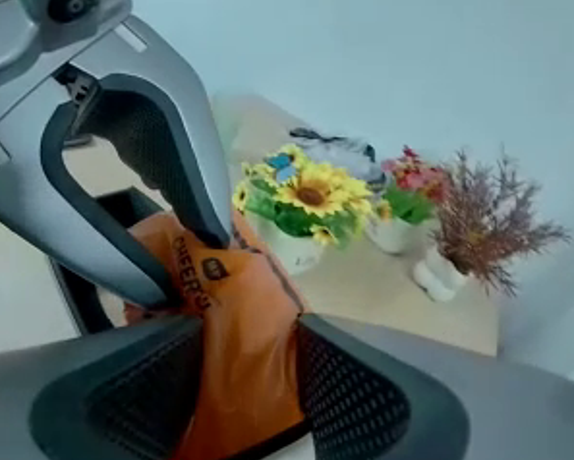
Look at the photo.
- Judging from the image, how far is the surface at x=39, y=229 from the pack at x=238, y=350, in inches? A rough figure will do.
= 3
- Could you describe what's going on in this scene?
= Grey and black gripper jaws are pinching a shiny orange bag with dark lettering, near a dark open container. Behind it, a light-coloured table holds yellow sunflowers, red flowers and a reddish-brown feathery plant, all in white pots. A greyish bundle sits behind the flowers, against a pale bluish wall.
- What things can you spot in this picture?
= Gripper jaws, an orange bag, three potted plants, a table, a dark open container and a greyish bundle.
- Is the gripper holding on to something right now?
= Yes, it is.
